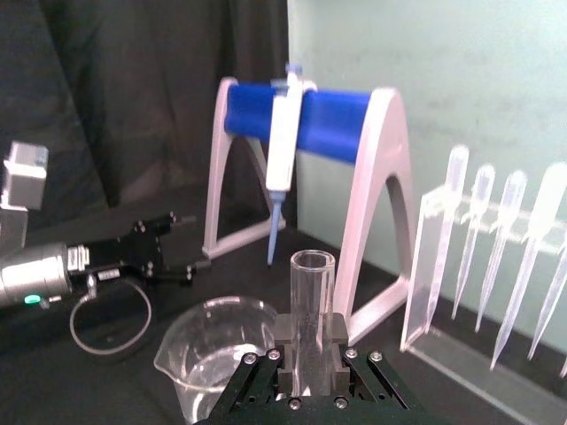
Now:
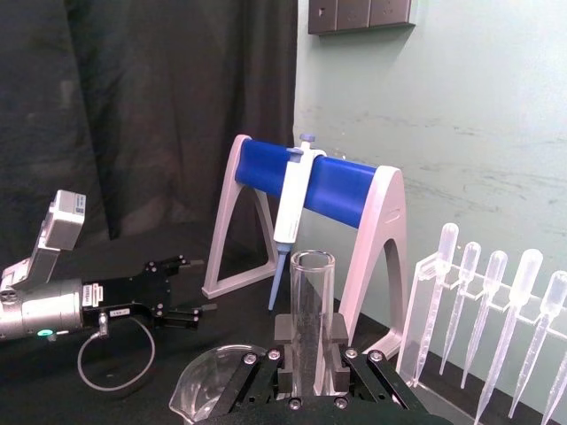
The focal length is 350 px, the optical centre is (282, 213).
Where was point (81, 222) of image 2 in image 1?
[42, 177]
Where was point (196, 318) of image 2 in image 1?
[189, 275]
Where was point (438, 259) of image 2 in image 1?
[446, 191]
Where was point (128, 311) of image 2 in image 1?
[117, 273]
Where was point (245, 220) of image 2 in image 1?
[247, 178]
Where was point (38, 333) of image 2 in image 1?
[25, 300]
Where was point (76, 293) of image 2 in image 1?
[59, 257]
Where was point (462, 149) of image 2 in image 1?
[473, 79]
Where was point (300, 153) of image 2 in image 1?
[286, 87]
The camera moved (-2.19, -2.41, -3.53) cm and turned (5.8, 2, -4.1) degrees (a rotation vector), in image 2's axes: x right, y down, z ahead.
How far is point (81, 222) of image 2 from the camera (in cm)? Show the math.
Match in image 1: (42, 177)
Lens distortion: small
Without the rotation = (42, 177) rotated by (-5.8, -2, 4.1) degrees = (28, 194)
Disparity in x = 28 - 81 = -53 px
Pixels from centre = 28 - 282 = -254 px
Depth = (focal length * move right - pixels from centre * move ahead) / disparity = (350 * (-2.19) - (-254) * (-3.53)) / (-53) = (-766.5 - 896.62) / (-53) = -1663.12 / (-53) = 31.4 cm
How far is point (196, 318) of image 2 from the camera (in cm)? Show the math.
Match in image 1: (189, 275)
Lens distortion: small
Without the rotation = (189, 275) rotated by (-5.8, -2, 4.1) degrees = (168, 306)
Disparity in x = 168 - 196 = -28 px
Pixels from centre = 168 - 282 = -114 px
Depth = (focal length * move right - pixels from centre * move ahead) / disparity = (350 * (-2.19) - (-114) * (-3.53)) / (-28) = (-766.5 - 402.42) / (-28) = -1168.92 / (-28) = 41.7 cm
